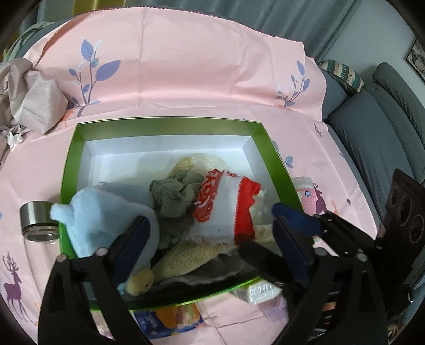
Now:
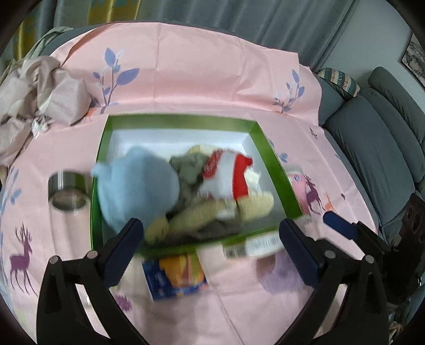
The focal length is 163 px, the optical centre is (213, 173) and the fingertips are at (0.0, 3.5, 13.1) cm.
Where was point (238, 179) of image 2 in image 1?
[243, 218]
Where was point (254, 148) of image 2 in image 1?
[257, 153]
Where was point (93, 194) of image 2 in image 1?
[61, 236]
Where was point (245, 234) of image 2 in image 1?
[247, 282]
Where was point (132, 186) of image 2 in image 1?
[99, 234]
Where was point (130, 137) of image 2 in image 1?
[106, 147]
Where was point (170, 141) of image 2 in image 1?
[155, 149]
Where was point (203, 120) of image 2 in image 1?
[196, 122]
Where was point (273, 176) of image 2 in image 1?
[278, 186]
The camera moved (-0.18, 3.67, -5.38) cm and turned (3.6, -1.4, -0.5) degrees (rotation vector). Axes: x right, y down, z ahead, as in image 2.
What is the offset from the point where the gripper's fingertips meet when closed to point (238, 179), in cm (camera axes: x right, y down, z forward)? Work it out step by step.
Same point in image 1: (243, 218)
Lens distortion: small
Without the rotation = (243, 218) rotated by (-3.6, 1.4, 0.5) degrees = (247, 230)
Shift in y = 230 − 179 = 51 px
Pixels from centre = 230 − 173 = 57 px
Depth = (focal length × move down − pixels from centre × move ahead) ÷ shift = (163 × 3.67 − 57 × (-5.38)) ÷ 51 = (598.21 − (-306.66)) ÷ 51 = 904.87 ÷ 51 = 17.7 cm
Right of the camera = (x − centre x) × depth ÷ focal length = (238 − 213) × 17.7 ÷ 163 = 2.7 cm
Down from the camera = (y − centre y) × depth ÷ focal length = (179 − 173) × 17.7 ÷ 163 = 0.7 cm
Offset = (right, down, depth) − fingertips = (2.7, 0.7, 17.7) − (0.0, 3.5, 13.1) = (2.7, -2.8, 4.6) cm
Between the fingers? no
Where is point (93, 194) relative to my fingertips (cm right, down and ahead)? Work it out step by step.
Same point in image 1: (61, 236)
Lens distortion: too large to triangulate
Depth by eye ≈ 13.9 cm
Right of the camera ≈ -12.8 cm
Down from the camera ≈ 2.2 cm
Offset = (right, down, depth) − fingertips = (-12.8, 2.2, 13.9) − (0.0, 3.5, 13.1) = (-12.8, -1.3, 0.8) cm
Between the fingers? no
